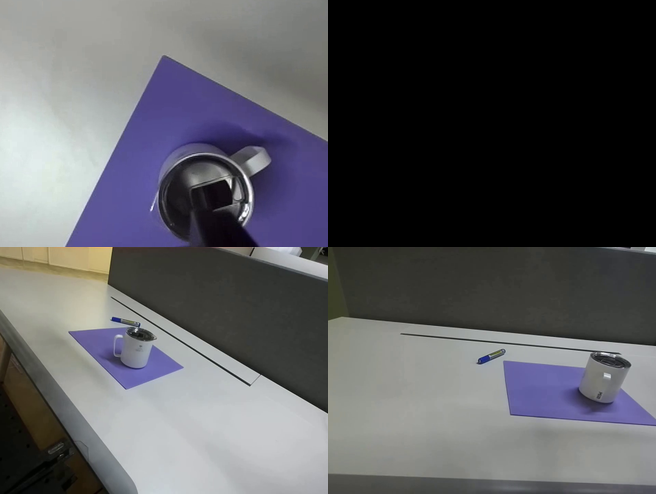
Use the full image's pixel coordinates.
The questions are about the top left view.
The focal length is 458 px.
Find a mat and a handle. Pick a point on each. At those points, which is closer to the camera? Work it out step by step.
Mat: pixel (137, 149), depth ~ 50.4 cm
Handle: pixel (254, 160), depth ~ 41.6 cm
Compare the depths: 41.6 < 50.4
Closer: handle
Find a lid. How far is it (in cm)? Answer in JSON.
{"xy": [176, 190], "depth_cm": 41.7}
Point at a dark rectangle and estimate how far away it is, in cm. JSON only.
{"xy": [213, 194], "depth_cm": 41.3}
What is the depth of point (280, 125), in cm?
48.8
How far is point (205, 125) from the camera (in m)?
0.49
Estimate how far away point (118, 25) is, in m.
0.48
